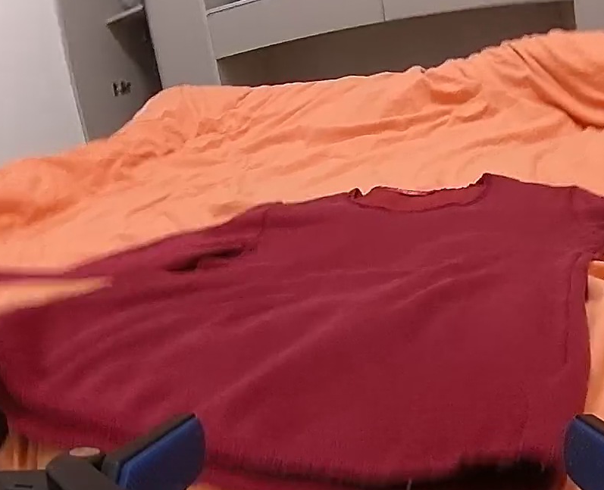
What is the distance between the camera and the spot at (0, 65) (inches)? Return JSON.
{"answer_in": 71.2}
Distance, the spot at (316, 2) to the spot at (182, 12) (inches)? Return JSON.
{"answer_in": 22.5}
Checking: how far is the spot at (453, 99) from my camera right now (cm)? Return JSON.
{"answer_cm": 102.9}
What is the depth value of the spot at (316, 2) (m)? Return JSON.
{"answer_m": 1.946}
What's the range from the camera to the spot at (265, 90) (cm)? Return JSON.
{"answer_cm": 149.7}
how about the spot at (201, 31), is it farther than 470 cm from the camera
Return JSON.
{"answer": false}
